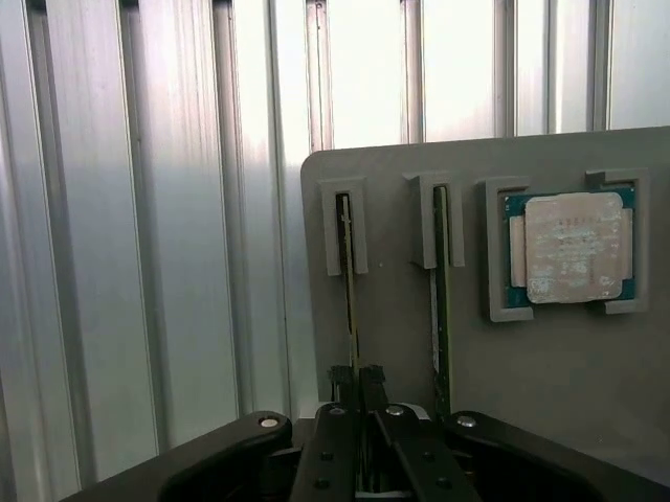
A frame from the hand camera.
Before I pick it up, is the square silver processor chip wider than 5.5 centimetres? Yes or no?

No

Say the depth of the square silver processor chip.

16.0 centimetres

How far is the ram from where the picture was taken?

15.5 centimetres

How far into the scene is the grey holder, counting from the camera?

17.6 centimetres

